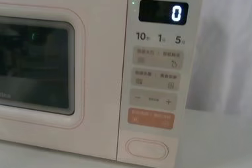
depth to the wide cream button @ (x=147, y=149) - 354mm
the wide cream button @ (x=147, y=149) actual length - 58mm
